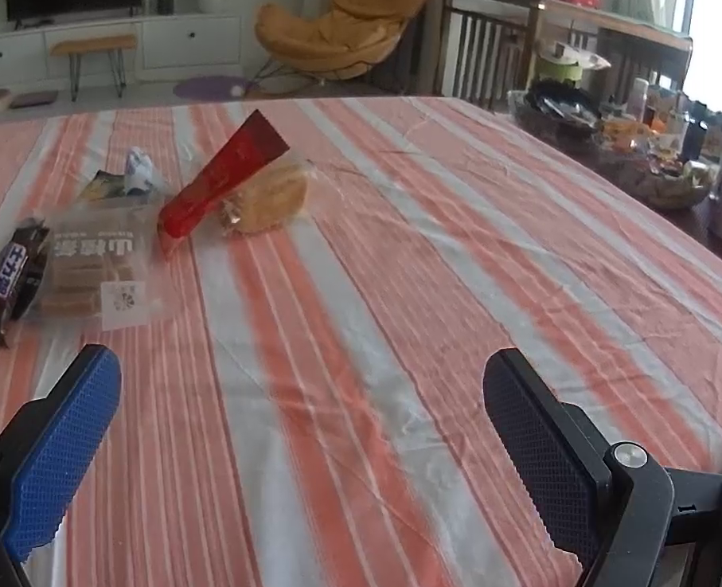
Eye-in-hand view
whats closer to the camera point (466, 166) or point (197, 538)
[A] point (197, 538)
[B] point (466, 166)
[A] point (197, 538)
Which is at less depth: point (373, 7) or point (290, 231)?
[A] point (373, 7)
[B] point (290, 231)
[B] point (290, 231)
farther from camera: point (314, 275) than point (516, 506)?
[A] No
[B] Yes
[B] Yes
